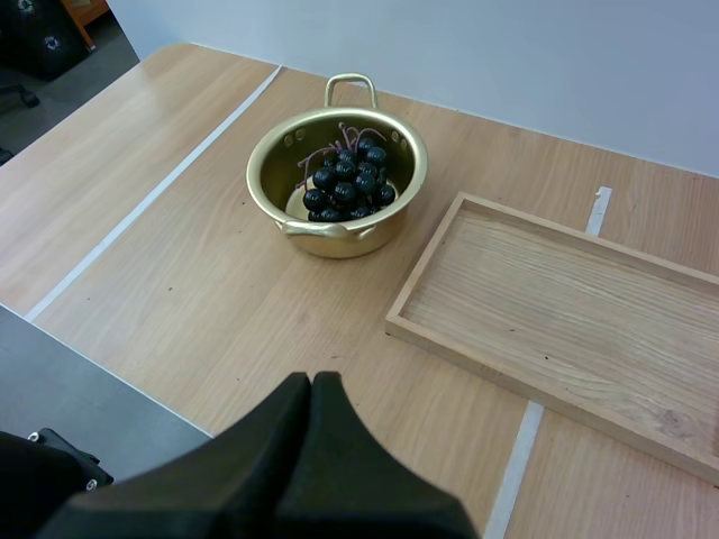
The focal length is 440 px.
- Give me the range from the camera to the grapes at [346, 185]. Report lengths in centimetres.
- 38.0cm
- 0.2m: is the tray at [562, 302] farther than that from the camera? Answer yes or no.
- Yes
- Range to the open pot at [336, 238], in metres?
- 0.348m
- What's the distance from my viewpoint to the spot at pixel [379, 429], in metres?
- 0.330m
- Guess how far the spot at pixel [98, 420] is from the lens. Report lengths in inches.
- 42.6in
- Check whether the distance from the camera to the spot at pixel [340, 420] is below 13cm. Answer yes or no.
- Yes
